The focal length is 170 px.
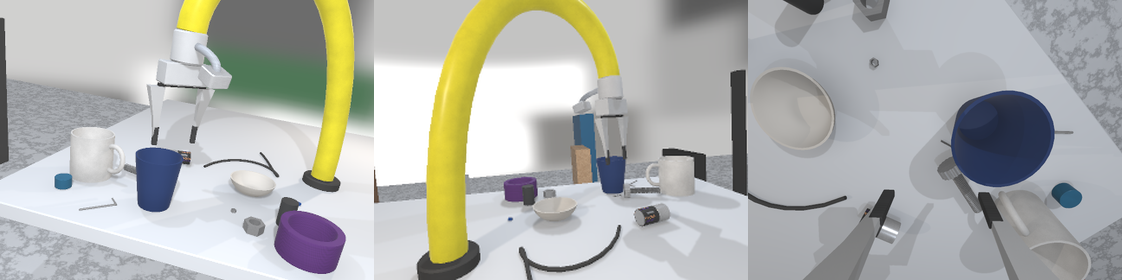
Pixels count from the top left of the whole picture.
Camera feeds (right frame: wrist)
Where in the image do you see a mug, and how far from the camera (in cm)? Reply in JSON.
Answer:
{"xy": [1044, 233], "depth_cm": 19.5}

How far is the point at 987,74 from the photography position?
221 millimetres

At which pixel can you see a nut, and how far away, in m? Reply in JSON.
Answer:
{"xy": [871, 63], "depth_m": 0.216}

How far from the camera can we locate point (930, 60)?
21.7cm

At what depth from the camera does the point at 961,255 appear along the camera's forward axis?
31.8 cm

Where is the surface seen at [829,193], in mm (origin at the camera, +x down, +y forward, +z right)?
(88, 282, -173)

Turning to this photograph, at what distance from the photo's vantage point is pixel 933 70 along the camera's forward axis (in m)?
0.221

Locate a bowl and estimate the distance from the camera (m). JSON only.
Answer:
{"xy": [792, 108], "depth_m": 0.236}

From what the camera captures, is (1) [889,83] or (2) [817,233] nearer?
(1) [889,83]

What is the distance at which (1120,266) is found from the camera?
1418mm

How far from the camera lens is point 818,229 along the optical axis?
0.306 metres

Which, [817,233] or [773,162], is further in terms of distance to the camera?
[817,233]

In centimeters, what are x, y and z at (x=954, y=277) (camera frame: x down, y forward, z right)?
(26.8, 33.6, 3.8)

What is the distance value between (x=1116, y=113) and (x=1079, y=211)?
1175 mm

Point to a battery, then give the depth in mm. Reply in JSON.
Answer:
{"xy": [886, 229], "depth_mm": 267}

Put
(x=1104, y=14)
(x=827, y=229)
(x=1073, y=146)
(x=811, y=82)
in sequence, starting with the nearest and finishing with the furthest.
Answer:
(x=811, y=82) < (x=1073, y=146) < (x=827, y=229) < (x=1104, y=14)

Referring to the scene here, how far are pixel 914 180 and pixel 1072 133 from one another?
0.780 ft

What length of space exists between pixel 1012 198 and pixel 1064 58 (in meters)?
1.063

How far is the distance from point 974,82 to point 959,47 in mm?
46

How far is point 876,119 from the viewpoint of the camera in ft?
0.795

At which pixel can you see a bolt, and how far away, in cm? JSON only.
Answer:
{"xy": [946, 143], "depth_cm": 24.7}

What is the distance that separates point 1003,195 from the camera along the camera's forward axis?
0.729 ft

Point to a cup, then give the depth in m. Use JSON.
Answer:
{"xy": [1002, 137], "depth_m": 0.216}
